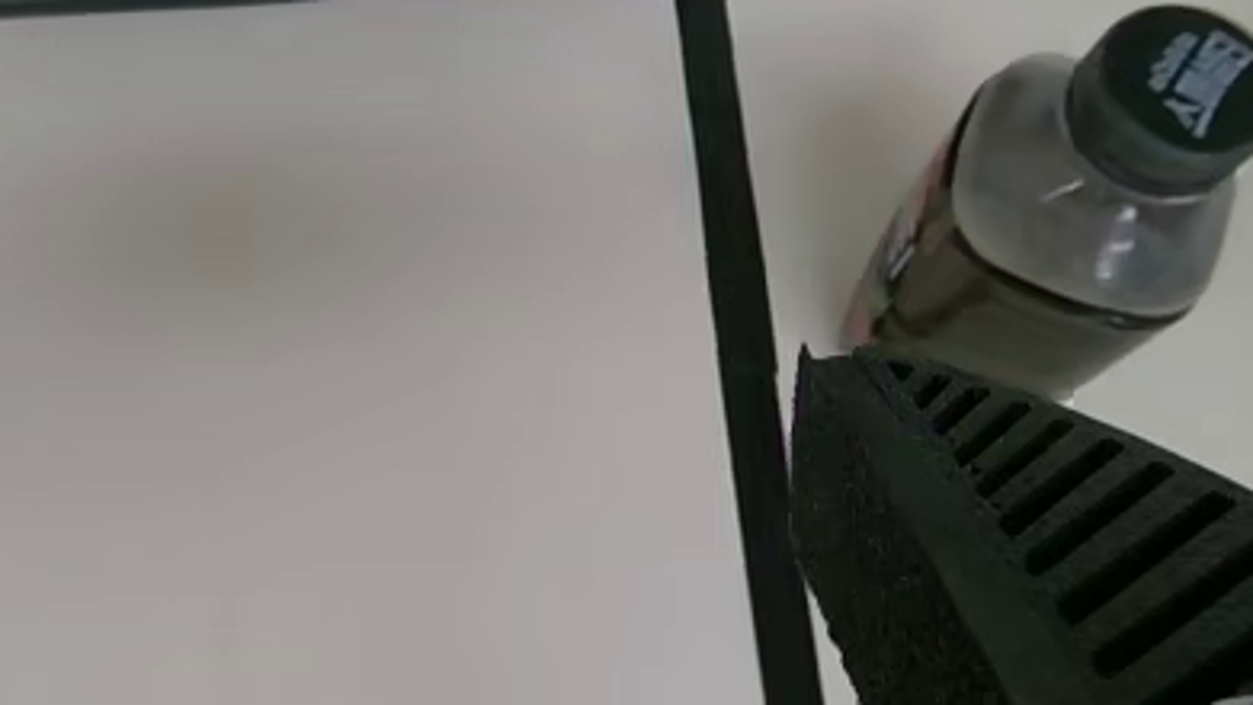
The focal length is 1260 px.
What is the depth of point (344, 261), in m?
0.429
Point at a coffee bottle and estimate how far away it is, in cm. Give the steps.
Pixel: (1011, 225)
Edges: (947, 144), (1219, 257)
Size in the image = √((1219 - 947)² + (257 - 144)²) = 295 px
Physical size ≈ 6.7 cm
Distance = focal length · physical size / size in the image = 1260 · 6.7 / 295 = 28.6 cm
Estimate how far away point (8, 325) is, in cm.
42.0
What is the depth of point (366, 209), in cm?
43.6
